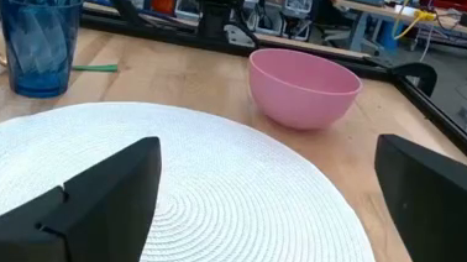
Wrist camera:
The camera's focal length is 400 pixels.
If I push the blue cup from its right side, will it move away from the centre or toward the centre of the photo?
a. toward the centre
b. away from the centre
b
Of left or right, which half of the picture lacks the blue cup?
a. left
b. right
b
